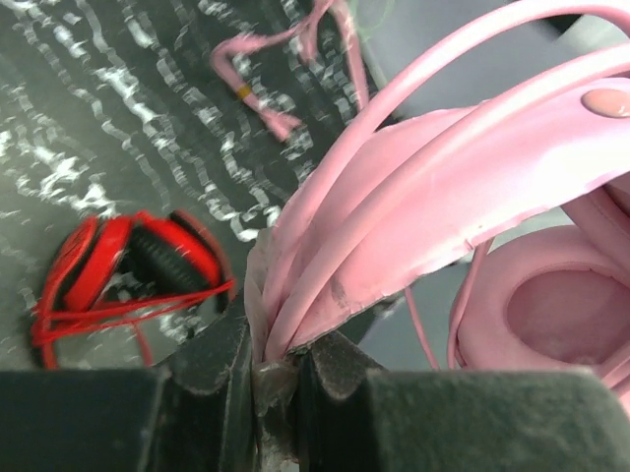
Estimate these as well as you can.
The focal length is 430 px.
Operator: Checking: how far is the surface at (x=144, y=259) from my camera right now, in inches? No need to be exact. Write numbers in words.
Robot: thirteen inches
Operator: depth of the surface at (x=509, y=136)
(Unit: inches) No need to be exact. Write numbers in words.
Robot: four inches
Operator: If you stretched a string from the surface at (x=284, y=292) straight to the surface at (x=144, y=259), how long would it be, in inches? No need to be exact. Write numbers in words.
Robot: ten inches
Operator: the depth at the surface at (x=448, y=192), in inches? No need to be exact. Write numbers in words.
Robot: four inches
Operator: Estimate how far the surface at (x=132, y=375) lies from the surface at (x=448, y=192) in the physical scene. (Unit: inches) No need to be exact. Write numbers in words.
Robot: three inches
